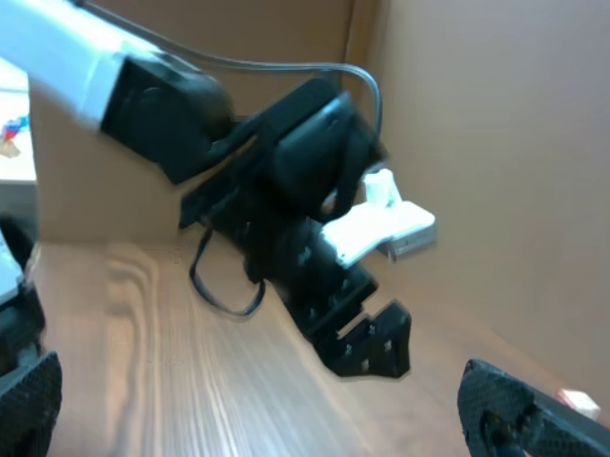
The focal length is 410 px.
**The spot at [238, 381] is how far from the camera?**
I'd say 54.7 cm.

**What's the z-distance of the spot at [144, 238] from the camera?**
Maybe 91.7 cm.

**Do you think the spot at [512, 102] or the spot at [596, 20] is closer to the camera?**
The spot at [596, 20] is closer to the camera.

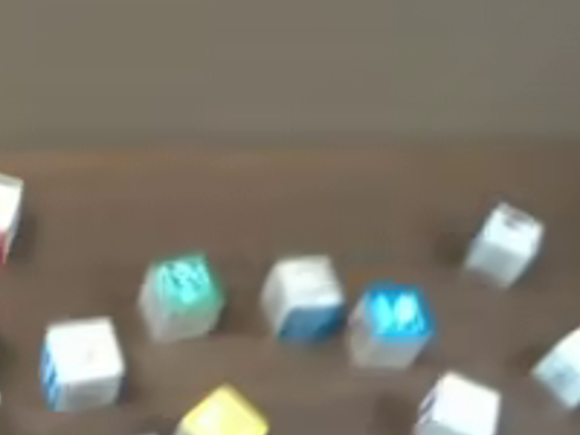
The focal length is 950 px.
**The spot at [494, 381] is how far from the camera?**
I'd say 52.5 cm.

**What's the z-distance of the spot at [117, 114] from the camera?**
Maybe 53.7 cm.

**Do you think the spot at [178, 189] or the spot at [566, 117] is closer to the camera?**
The spot at [178, 189] is closer to the camera.

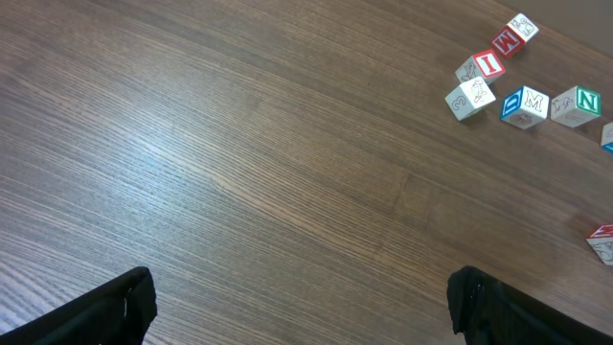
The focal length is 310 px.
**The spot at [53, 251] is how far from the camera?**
I'd say 23.8 cm.

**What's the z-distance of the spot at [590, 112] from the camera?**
Maybe 33.1 cm.

